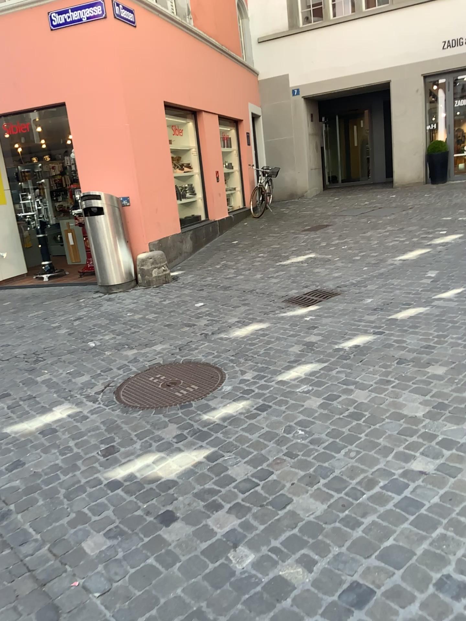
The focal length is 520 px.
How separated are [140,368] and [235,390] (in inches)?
36.8

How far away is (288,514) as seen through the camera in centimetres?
205

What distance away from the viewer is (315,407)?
288cm

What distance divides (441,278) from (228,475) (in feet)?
11.2

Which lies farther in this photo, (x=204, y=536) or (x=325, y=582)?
(x=204, y=536)

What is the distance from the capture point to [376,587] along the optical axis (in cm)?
165

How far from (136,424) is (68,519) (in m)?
0.82

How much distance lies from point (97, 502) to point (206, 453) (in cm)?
57

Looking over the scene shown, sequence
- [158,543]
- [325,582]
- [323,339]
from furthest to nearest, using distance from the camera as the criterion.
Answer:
[323,339] > [158,543] > [325,582]

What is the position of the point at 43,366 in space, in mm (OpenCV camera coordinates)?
(-1557, 472, 4230)

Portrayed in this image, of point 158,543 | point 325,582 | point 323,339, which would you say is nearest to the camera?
point 325,582

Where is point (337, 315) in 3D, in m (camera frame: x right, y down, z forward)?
(0.89, 0.06, 4.46)

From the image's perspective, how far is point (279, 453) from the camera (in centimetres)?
249

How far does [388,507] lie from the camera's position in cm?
200

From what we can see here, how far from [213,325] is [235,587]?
310 cm

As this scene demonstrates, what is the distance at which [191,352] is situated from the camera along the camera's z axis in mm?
4098

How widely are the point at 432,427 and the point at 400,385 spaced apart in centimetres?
49

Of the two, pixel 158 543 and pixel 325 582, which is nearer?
pixel 325 582

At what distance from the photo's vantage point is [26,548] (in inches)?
82.1

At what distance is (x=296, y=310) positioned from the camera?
478cm

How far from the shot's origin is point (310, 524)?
6.48 feet

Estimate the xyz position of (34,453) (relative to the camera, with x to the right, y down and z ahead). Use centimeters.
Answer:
(-109, 79, 283)
